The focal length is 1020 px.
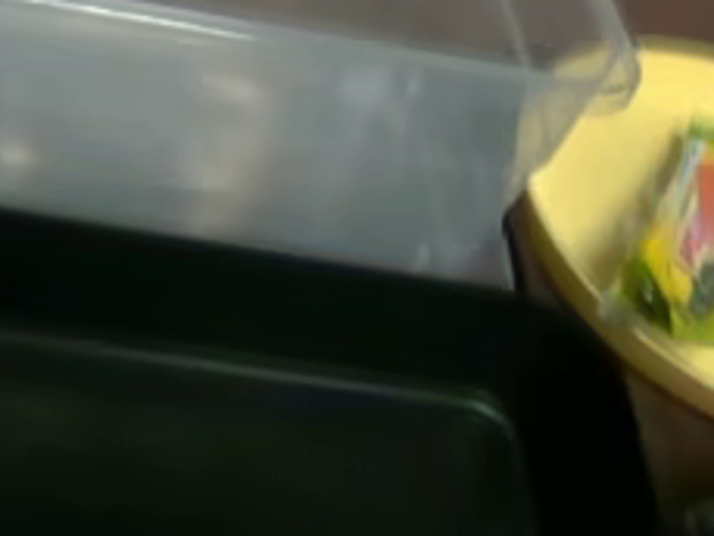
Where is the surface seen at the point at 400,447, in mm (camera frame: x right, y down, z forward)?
(11, 49, 290)

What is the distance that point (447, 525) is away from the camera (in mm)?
279

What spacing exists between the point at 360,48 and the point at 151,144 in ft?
0.194

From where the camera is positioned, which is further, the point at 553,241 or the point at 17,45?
the point at 553,241

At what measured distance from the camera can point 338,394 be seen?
0.294 m

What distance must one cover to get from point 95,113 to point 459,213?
0.106m

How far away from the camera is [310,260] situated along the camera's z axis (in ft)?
0.895

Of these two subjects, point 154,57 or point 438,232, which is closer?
point 154,57

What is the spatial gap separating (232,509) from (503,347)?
89 mm

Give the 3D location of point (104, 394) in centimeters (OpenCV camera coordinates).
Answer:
(-6.8, 3.4, 26.9)

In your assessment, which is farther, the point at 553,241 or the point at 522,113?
the point at 553,241

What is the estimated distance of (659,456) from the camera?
0.318 meters

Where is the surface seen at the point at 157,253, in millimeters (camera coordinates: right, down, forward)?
(-53, -4, 263)

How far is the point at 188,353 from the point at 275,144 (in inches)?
2.70

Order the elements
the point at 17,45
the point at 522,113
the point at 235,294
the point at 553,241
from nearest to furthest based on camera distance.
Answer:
the point at 17,45
the point at 522,113
the point at 235,294
the point at 553,241

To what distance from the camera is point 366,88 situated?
24.0cm

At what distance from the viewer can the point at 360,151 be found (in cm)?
26.1

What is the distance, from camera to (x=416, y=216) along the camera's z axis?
28.8cm

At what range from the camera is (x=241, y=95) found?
0.785ft

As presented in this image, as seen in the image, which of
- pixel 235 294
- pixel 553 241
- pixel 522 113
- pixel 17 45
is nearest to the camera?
pixel 17 45

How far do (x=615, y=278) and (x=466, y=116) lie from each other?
11.7 cm

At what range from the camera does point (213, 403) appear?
0.279 m

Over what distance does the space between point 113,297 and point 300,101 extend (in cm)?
7.7
